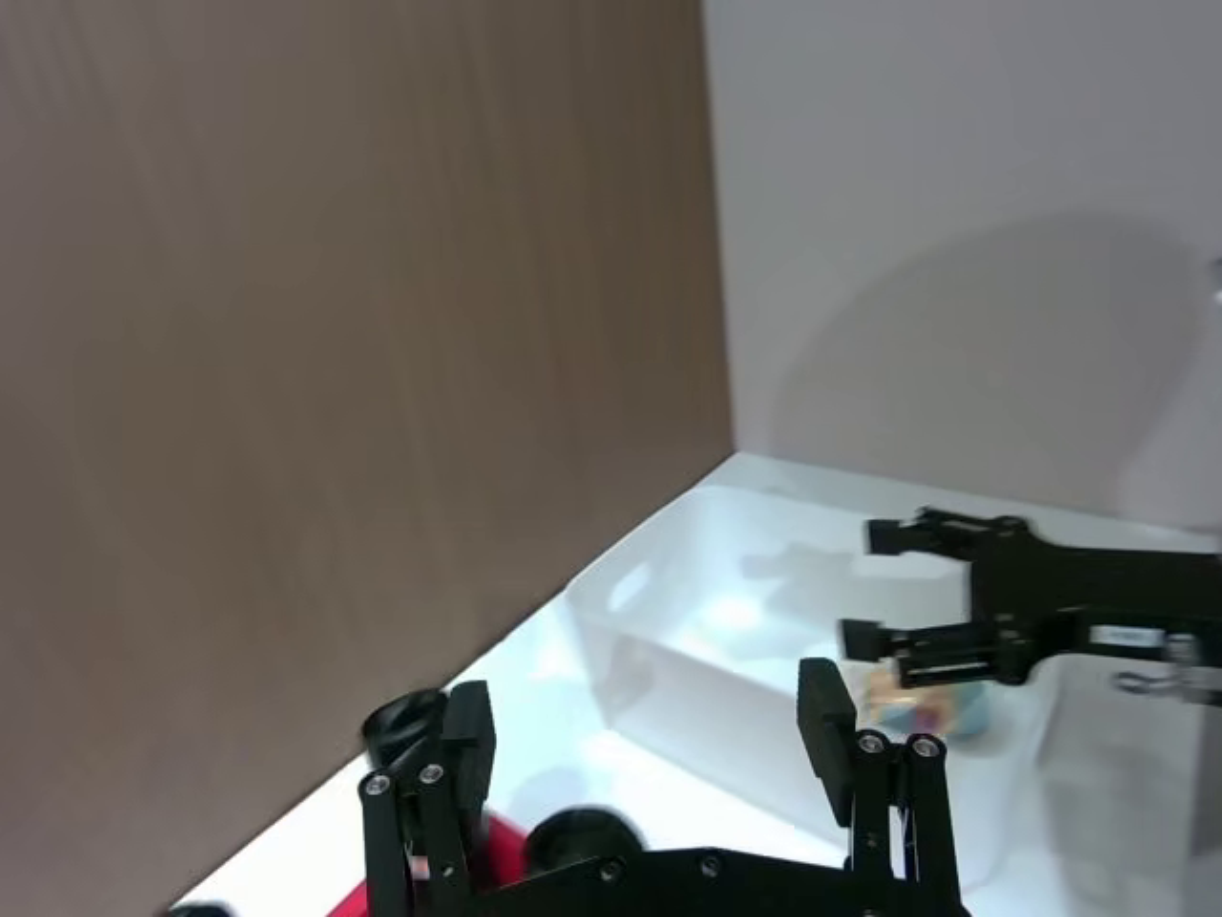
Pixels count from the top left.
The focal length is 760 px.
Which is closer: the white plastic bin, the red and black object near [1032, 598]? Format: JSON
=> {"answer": "red and black object"}
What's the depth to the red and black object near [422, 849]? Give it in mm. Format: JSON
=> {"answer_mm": 136}
